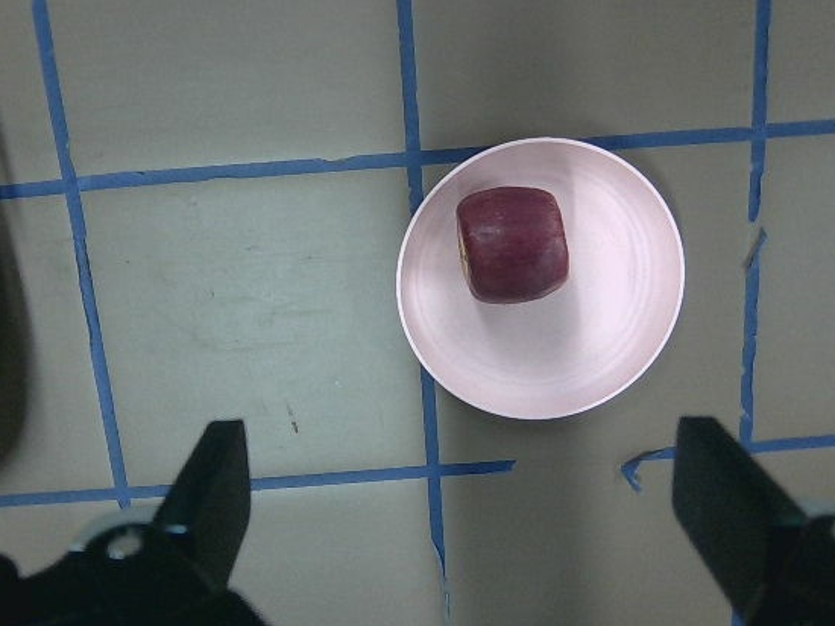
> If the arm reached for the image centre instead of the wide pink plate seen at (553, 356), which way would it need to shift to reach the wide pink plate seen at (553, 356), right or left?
right
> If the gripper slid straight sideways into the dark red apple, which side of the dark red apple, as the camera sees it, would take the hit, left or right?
left
